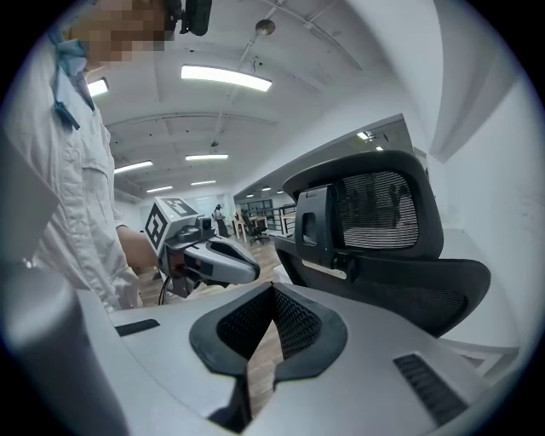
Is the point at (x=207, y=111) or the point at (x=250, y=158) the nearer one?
point at (x=207, y=111)
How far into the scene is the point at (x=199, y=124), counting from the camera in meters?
2.67
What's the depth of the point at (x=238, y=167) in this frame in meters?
5.07
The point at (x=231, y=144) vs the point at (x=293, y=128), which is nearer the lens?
point at (x=293, y=128)
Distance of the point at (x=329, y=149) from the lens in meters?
2.46
